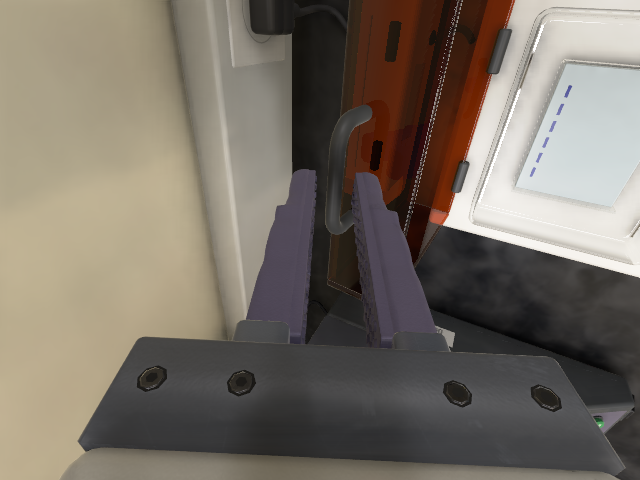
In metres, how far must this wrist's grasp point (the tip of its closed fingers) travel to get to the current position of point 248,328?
0.105

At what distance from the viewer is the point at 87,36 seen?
0.208 m

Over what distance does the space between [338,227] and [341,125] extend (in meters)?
0.053

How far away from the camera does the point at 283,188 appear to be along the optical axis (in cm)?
41.1

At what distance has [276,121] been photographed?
0.354 meters

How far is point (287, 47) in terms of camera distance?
33.4cm

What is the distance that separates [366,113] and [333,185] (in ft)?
0.125

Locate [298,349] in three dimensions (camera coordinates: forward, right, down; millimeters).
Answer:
(63, -4, 21)

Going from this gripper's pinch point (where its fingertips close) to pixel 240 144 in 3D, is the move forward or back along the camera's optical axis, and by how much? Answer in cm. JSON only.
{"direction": "forward", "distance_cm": 14.5}

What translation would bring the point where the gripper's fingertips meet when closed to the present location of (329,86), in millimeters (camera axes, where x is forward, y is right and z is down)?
(222, 4, -153)

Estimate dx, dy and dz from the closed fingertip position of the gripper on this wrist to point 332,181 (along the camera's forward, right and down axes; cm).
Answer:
(-0.5, -0.1, -0.2)

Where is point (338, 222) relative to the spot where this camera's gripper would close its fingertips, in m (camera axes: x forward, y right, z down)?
(0.010, 0.003, 0.017)

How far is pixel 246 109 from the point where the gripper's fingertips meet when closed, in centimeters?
18.3

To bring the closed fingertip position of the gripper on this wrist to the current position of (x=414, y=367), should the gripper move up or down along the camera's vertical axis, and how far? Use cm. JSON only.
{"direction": "down", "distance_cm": 5.0}

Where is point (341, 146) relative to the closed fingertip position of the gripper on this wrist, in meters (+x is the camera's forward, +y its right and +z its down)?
(-0.015, 0.003, -0.016)

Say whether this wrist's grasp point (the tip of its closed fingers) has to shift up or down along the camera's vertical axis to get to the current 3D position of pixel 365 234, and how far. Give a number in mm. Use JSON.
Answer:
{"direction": "down", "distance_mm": 25}

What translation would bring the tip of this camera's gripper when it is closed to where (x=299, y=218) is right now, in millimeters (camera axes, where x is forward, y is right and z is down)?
(-45, -15, 19)

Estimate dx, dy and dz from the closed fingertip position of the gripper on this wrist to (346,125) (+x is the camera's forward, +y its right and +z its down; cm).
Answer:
(-1.6, 0.5, -2.5)

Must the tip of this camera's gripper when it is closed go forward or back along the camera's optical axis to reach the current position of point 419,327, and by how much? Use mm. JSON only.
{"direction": "back", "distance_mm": 85}
